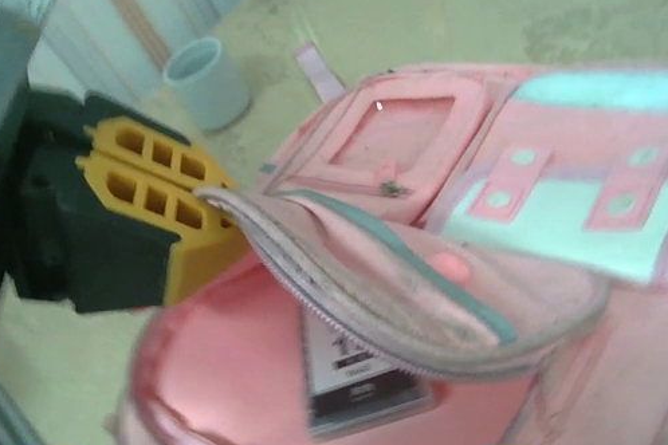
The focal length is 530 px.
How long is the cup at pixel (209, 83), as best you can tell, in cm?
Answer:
~10.0 centimeters
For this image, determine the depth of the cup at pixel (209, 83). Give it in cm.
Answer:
~56.1 centimeters
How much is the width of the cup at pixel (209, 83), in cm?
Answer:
~7.0 centimeters
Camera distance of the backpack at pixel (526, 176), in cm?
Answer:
~29.3 centimeters
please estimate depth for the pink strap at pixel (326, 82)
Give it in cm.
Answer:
~57.1 centimeters
